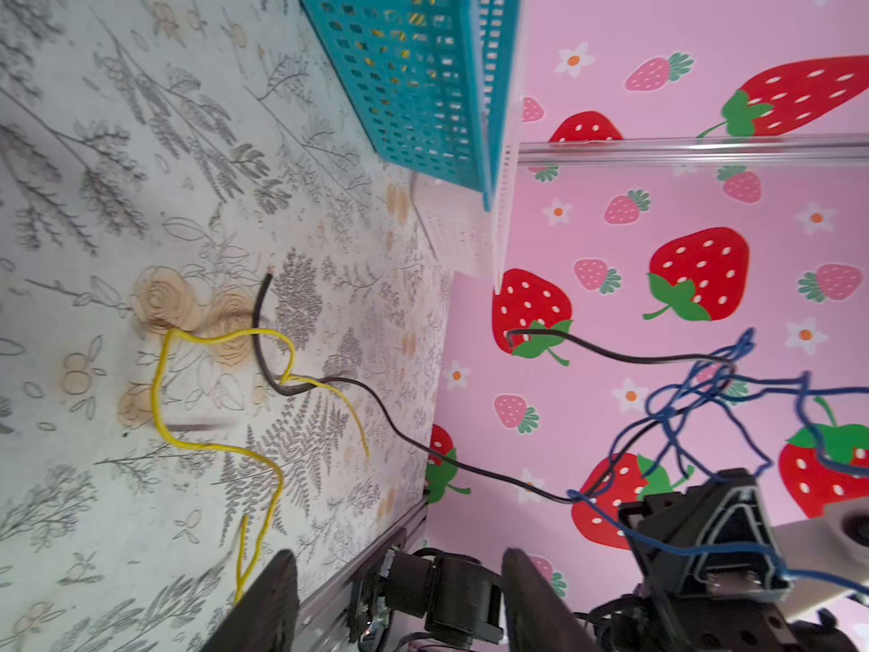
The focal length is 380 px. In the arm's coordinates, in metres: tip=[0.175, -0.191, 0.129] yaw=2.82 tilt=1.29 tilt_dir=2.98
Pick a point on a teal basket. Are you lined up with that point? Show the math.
Teal basket: at (419, 57)
Where the gripper would land, going straight down: (55, 487)
Offset right in the image ≈ 0.168 m
Offset up in the image ≈ 0.161 m
Image right, in the arm's axes = (cos(yaw), sin(yaw)) = (cos(2.82), sin(2.82)) = (-0.949, 0.316)
Image up, in the arm's axes = (-sin(yaw), cos(yaw)) = (-0.316, -0.949)
Move = offset right * image right + offset up * image up = 0.168 * (-0.949, 0.316) + 0.161 * (-0.316, -0.949) = (-0.210, -0.100) m
Goal = tip + move = (0.175, -0.191) + (-0.210, -0.100) = (-0.035, -0.291) m
Length of the move = sqrt((-0.210)^2 + (-0.100)^2) = 0.233 m
Lined up (within 0.02 m)? 0.233 >= 0.02, so no
